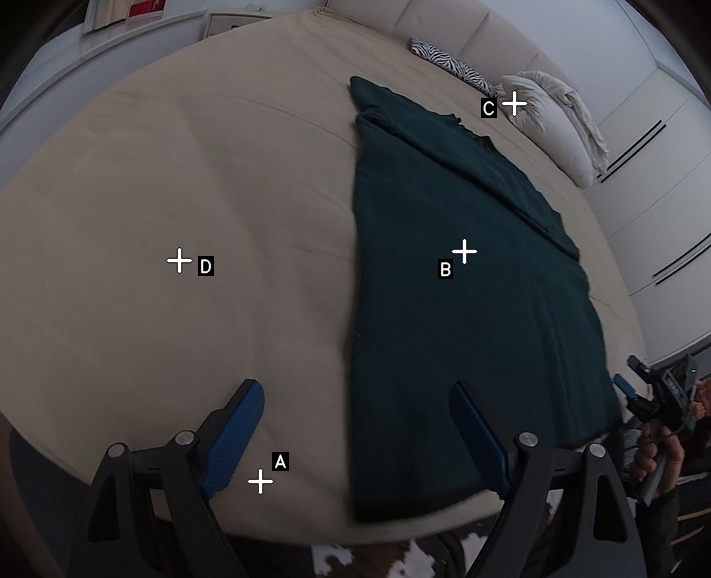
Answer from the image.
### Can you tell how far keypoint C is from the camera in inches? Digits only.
40.6

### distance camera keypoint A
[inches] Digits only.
3.7

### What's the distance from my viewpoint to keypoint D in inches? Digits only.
5.0

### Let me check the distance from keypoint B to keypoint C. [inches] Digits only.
61.2

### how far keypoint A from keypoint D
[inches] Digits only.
4.8

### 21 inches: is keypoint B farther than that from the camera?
No

